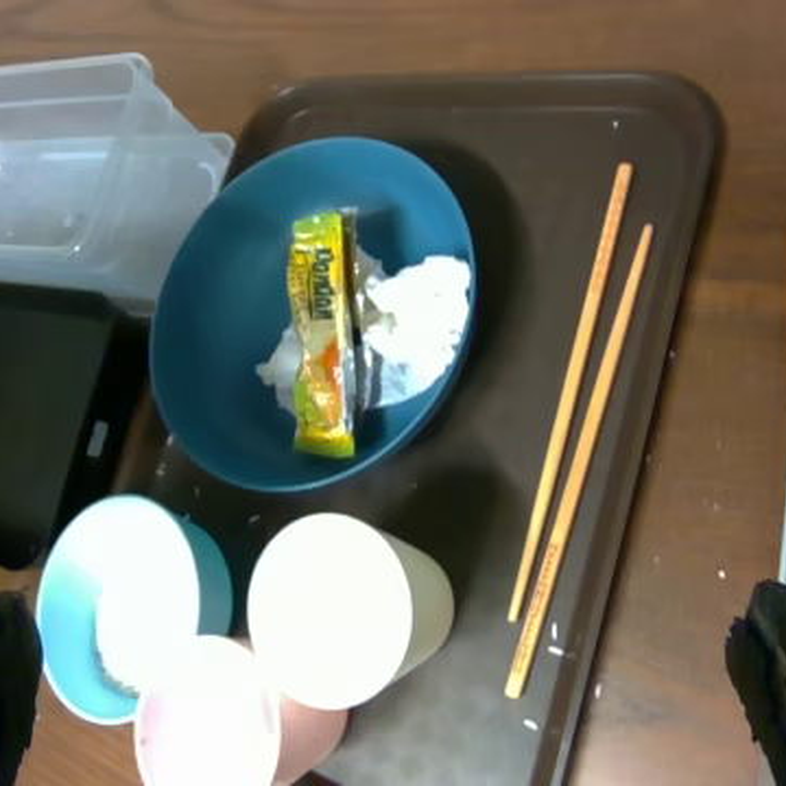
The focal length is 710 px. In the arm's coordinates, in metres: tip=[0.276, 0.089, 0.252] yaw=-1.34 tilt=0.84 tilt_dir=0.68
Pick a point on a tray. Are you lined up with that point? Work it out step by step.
Tray: at (525, 138)
Where the gripper would land, going straight down: (625, 628)
Error right in the image ≈ -0.029 m
Error up in the image ≈ 0.264 m
Image right, in the arm's axes = (cos(yaw), sin(yaw)) = (cos(-1.34), sin(-1.34)) = (0.229, -0.973)
Image up, in the arm's axes = (-sin(yaw), cos(yaw)) = (0.973, 0.229)
Move = error right · image right + error up · image up = -0.029 · (0.229, -0.973) + 0.264 · (0.973, 0.229) = (0.250, 0.089) m
Target = tip + move = (0.276, 0.089) + (0.250, 0.089) = (0.526, 0.178) m
Length of the move = √(0.250² + 0.089²) = 0.265 m
Lined up (within 0.02 m)? 0.265 ≥ 0.02, so no
